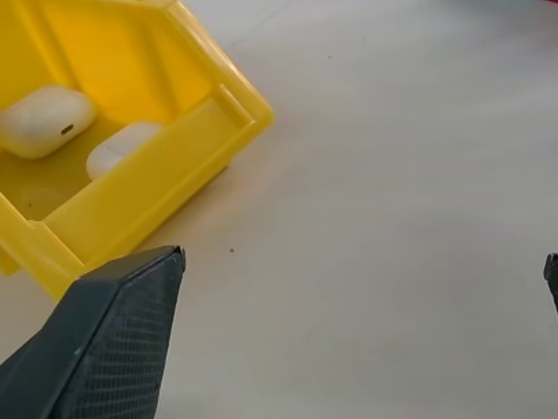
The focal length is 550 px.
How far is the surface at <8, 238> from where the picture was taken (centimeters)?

19.7 centimeters

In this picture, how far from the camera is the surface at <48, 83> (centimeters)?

34.2 centimeters

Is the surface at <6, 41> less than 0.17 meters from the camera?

No

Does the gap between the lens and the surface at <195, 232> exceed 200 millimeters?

Yes

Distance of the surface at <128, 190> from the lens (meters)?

0.218 meters

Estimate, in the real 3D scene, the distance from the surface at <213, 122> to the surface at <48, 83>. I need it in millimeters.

152 millimeters

